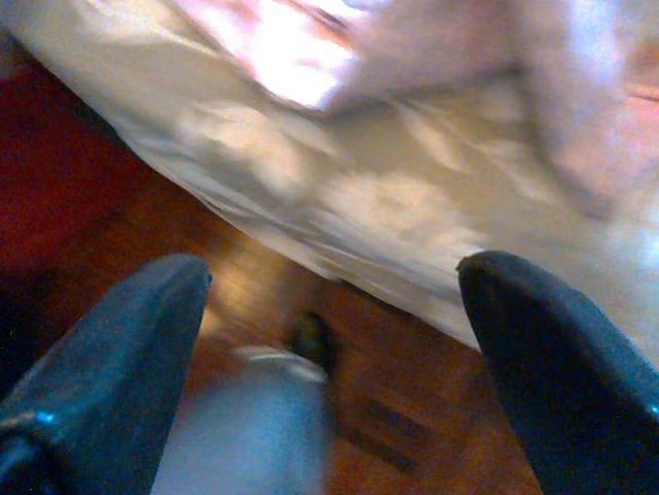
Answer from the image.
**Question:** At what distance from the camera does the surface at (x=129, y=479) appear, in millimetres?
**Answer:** about 66 millimetres

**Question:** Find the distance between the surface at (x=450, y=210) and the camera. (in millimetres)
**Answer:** about 251 millimetres

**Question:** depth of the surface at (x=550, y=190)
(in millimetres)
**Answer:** about 228 millimetres

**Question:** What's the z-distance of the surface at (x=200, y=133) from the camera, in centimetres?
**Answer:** about 28.7 centimetres

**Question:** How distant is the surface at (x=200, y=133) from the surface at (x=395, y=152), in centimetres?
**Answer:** about 13.9 centimetres

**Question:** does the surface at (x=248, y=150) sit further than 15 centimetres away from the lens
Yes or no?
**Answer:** yes

